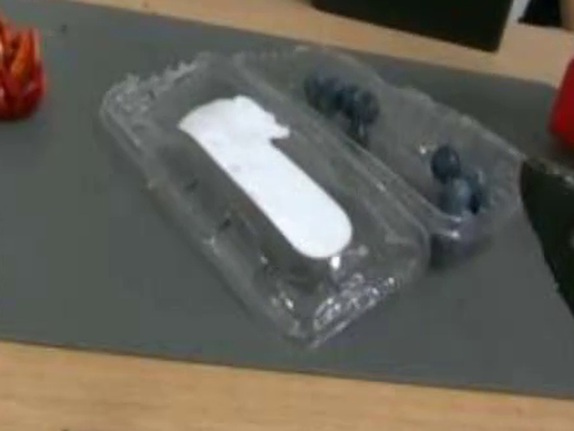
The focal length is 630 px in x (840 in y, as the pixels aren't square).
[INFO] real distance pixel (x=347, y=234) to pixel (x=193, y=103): 13.8 centimeters
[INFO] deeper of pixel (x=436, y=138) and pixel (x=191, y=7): Pixel (x=191, y=7)
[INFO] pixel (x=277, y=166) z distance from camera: 34.7 centimeters
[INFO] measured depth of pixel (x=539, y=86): 70.6 centimeters
